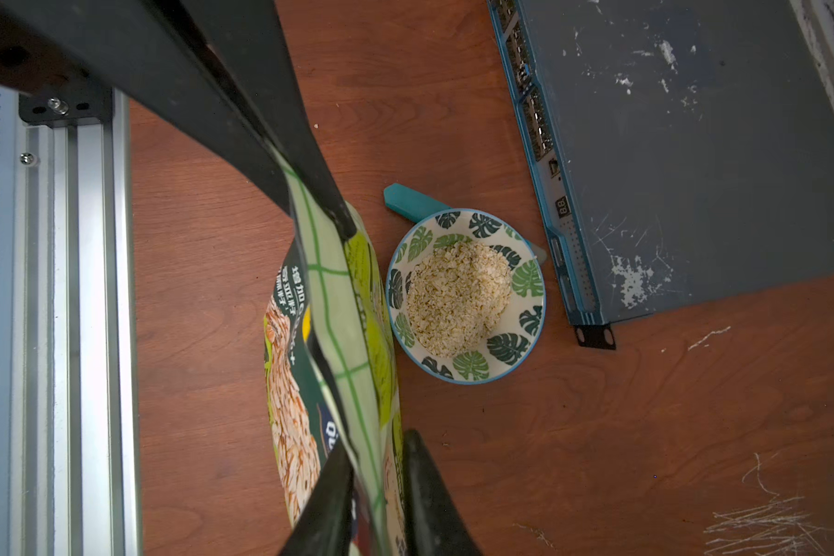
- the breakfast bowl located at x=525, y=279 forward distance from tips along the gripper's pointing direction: 16.6 cm.
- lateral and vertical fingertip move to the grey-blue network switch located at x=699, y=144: 29.0 cm right, 5.9 cm up.
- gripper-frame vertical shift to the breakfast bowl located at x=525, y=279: 3.0 cm down.
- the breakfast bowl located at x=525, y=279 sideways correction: 11.6 cm right.
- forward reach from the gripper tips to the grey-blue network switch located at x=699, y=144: 24.5 cm.
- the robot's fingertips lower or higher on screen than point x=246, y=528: Higher.
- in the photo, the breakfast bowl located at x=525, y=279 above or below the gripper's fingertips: Above.
